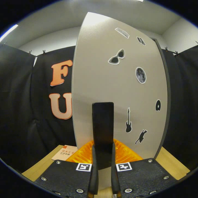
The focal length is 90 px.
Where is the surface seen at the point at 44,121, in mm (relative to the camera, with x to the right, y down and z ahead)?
(-603, 272, 826)

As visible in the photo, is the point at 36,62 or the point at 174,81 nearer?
the point at 174,81

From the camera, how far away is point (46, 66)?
0.868m

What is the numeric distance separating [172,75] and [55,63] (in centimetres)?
128.5

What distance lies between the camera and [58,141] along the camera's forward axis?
0.800 meters

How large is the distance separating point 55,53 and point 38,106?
29.52 inches

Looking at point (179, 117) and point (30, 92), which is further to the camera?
point (30, 92)

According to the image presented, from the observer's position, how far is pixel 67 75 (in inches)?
32.05

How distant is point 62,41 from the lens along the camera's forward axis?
91.3 cm

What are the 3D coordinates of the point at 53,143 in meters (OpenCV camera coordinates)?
(-0.530, 0.566, 0.804)

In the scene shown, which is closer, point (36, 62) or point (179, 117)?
point (179, 117)

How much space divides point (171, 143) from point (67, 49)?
1.748 metres

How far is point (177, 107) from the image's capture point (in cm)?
67.4

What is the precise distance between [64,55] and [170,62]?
3.923 feet

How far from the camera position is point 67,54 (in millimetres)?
842

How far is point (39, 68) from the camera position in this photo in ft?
2.840

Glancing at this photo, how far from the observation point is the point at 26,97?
76.4 centimetres

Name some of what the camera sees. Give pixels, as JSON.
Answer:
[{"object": "guitar", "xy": [128, 122]}, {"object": "moon", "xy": [140, 75]}, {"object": "shoe cabinet door", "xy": [100, 82]}, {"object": "wooden worktop", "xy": [171, 164]}, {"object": "book", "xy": [65, 154]}, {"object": "cat", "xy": [141, 136]}]
